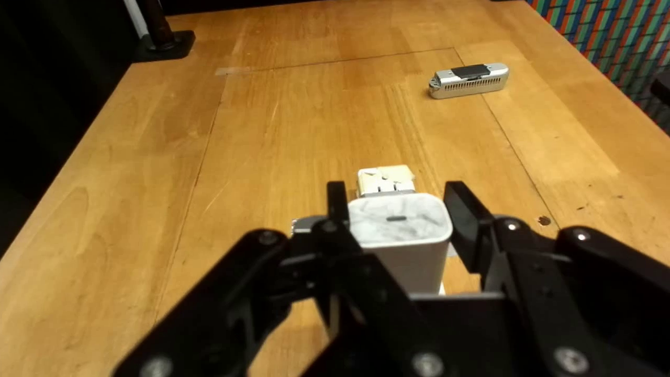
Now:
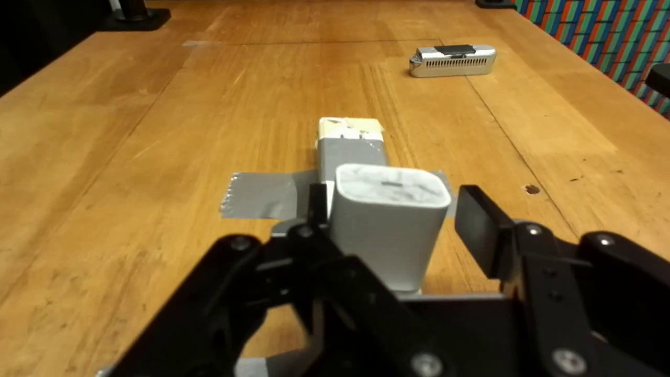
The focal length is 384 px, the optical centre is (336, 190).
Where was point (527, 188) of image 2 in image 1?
[540, 220]
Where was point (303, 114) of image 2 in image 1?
[340, 150]
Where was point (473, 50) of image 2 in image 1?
[487, 71]
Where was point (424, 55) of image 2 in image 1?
[442, 80]
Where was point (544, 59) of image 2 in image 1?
[554, 67]
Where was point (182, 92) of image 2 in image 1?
[228, 133]
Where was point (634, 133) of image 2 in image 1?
[635, 153]
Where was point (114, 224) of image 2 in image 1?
hidden
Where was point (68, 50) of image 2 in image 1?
[112, 88]
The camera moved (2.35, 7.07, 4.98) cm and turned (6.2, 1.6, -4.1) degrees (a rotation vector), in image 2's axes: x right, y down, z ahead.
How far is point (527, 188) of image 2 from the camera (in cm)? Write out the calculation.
Same point in image 1: (540, 220)
Lens distortion: small
With the camera's turn undone = (540, 220) rotated by (-6.2, -1.6, 4.1) degrees = (526, 276)
Parallax in y = 276 - 188 = 88 px
Pixels from centre = 276 - 190 = 86 px
Depth = (focal length × move down - pixels from centre × move ahead) / parallax = (384 × 7.07 - 86 × 4.98) / 88 = (2714.88 - 428.28) / 88 = 2286.6 / 88 = 26.0 cm
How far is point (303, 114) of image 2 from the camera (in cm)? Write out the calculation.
Same point in image 1: (340, 150)
Lens distortion: small
With the camera's turn undone = (340, 150) rotated by (-6.2, -1.6, 4.1) degrees = (331, 192)
Parallax in y = 192 - 114 = 78 px
Pixels from centre = 192 - 190 = 2 px
Depth = (focal length × move down - pixels from centre × move ahead) / parallax = (384 × 7.07 - 2 × 4.98) / 78 = (2714.88 - 9.96) / 78 = 2704.92 / 78 = 34.7 cm
